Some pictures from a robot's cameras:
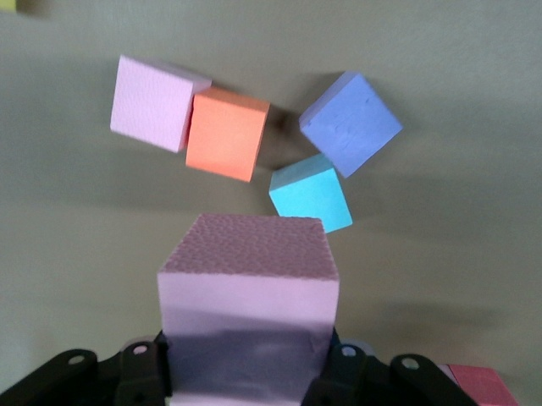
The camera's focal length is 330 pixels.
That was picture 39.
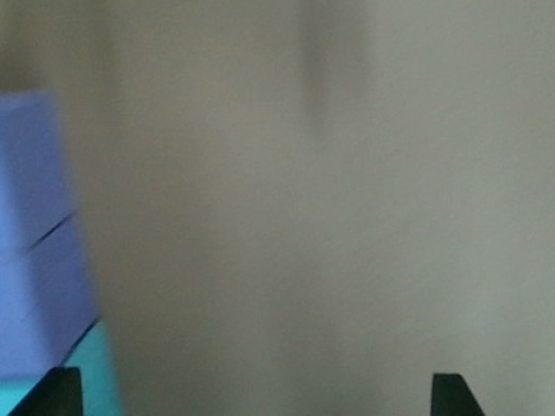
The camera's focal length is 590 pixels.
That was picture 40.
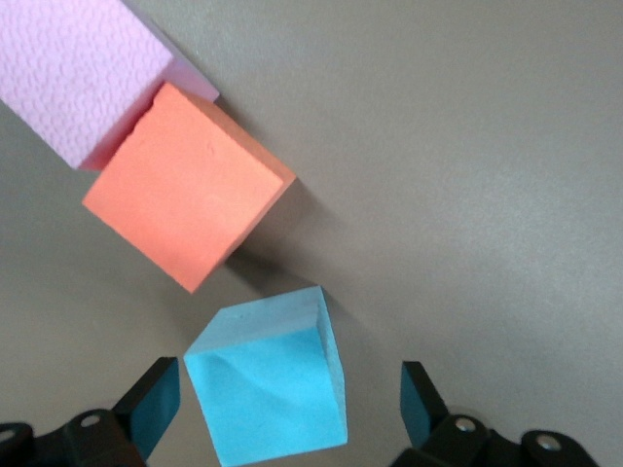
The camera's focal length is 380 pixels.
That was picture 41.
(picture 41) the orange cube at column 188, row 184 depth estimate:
15 cm
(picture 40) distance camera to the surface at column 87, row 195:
30 cm
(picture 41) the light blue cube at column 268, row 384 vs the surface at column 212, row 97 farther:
The surface at column 212, row 97
